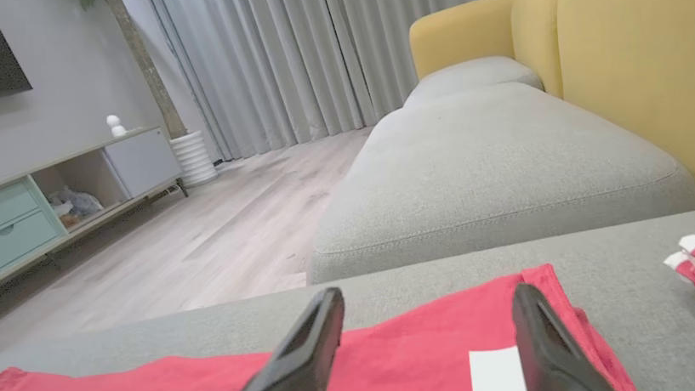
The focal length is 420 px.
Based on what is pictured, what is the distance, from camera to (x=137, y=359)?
0.38m

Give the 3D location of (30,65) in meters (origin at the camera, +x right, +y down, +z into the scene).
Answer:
(-1.759, -0.708, 2.757)

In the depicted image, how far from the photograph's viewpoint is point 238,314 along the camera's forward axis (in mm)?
406

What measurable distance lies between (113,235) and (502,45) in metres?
2.56

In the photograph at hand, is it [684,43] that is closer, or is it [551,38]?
[684,43]

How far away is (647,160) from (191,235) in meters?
2.03

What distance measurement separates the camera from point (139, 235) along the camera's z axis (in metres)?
2.52

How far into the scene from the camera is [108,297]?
174.0 centimetres

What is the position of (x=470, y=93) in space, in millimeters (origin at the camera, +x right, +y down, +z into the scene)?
(373, -307, 1285)

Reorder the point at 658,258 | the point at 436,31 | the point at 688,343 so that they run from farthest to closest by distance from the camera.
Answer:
1. the point at 436,31
2. the point at 658,258
3. the point at 688,343

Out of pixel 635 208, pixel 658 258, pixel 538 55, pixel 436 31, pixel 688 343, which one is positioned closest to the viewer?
pixel 688 343

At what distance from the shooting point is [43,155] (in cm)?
267.7

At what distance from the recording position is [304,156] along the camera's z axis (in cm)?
330.2

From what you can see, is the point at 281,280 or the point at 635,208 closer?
the point at 635,208

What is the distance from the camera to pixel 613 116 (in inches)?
33.81

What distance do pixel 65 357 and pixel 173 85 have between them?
144.92 inches

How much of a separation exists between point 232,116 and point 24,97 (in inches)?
62.55

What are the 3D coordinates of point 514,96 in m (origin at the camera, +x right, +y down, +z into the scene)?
(0.433, -0.261, 1.088)

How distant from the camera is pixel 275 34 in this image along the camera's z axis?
3740mm

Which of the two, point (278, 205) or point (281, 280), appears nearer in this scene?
point (281, 280)

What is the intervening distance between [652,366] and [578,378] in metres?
0.16

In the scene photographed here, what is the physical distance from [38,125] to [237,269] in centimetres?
184.1

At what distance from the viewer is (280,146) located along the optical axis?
403.9 centimetres
